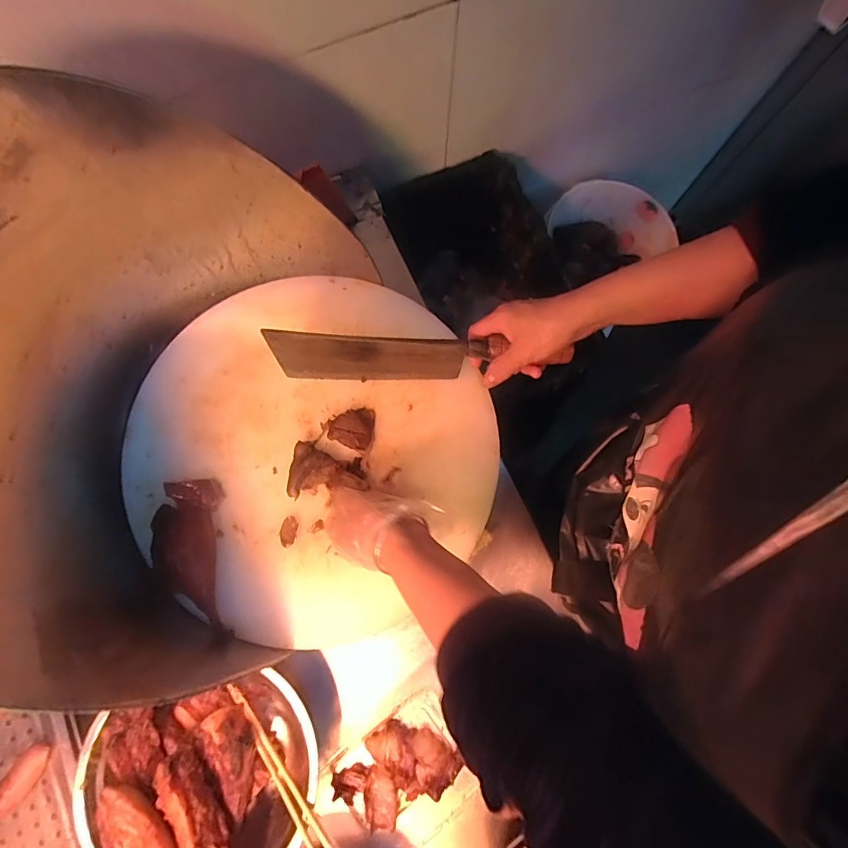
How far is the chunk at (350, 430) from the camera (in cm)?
51.2
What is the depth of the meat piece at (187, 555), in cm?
46.9
